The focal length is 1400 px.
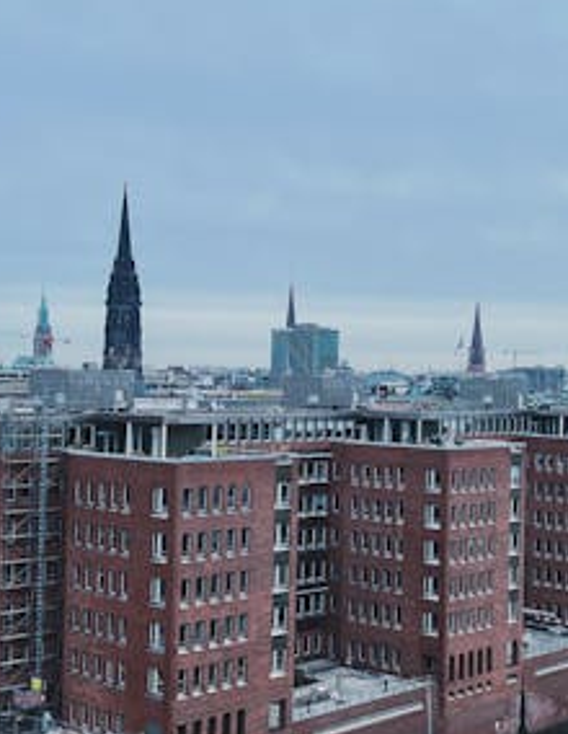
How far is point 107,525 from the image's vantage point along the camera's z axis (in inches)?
3099

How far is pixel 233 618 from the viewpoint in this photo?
256 ft

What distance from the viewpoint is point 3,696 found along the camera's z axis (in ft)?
262

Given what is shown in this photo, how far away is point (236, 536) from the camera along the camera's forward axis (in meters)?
78.5

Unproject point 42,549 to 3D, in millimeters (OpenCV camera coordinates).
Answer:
(-13674, 10446, 81385)

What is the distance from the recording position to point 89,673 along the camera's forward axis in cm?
7922

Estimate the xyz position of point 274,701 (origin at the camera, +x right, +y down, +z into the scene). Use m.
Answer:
(-0.47, 19.12, 80.35)

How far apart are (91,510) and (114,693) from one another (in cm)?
1013

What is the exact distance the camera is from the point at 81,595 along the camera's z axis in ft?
262

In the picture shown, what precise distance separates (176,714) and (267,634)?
7740 mm

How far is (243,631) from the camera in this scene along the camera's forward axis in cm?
7849

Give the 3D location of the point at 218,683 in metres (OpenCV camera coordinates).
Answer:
(-3.51, 17.20, 76.62)

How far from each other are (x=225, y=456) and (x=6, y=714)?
61.4ft

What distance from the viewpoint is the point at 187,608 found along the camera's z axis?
75.6 m

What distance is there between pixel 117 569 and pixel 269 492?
949cm

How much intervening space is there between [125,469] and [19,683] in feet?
46.3

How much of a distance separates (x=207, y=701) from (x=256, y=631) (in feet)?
17.0

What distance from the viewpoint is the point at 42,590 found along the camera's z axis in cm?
8122
